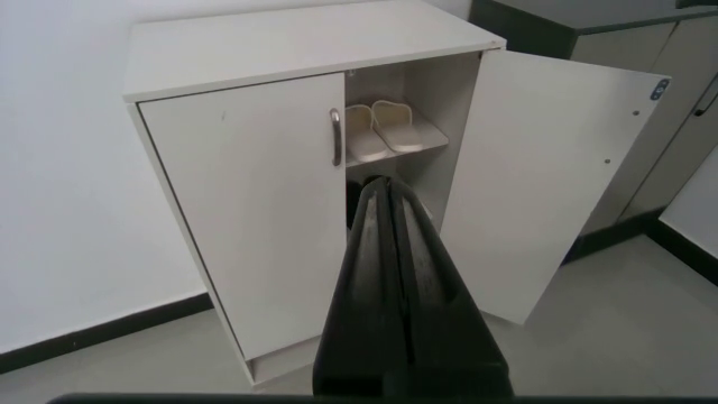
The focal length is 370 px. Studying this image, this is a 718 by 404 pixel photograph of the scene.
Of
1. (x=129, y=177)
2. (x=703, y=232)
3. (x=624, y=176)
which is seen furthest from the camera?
(x=703, y=232)

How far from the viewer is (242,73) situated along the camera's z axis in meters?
0.461

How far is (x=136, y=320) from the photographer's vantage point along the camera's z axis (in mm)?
983

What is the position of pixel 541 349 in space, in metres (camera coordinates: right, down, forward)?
(0.579, 0.448, 1.135)

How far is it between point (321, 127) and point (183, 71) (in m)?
0.195

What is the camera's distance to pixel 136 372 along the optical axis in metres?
0.934

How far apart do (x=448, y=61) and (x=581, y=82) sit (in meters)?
0.232

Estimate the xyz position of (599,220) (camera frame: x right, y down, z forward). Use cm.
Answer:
(84.5, 4.6, 125.6)

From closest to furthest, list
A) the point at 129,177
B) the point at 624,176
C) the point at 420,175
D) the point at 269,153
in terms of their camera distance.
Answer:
the point at 269,153
the point at 129,177
the point at 420,175
the point at 624,176

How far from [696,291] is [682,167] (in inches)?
19.02

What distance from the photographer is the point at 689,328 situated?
1.239 m

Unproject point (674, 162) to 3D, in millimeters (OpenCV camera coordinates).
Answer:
(1048, -149, 1184)

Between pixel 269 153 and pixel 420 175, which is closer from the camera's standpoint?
pixel 269 153

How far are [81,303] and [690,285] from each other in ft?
6.570

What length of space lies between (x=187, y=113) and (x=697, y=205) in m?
1.787

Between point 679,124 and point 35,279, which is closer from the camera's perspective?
point 35,279

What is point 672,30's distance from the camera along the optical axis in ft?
2.397

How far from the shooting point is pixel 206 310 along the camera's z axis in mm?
1060

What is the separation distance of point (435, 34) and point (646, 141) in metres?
0.802

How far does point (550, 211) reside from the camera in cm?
72.2

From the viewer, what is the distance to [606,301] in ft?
4.178

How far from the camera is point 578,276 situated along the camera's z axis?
1.331 metres
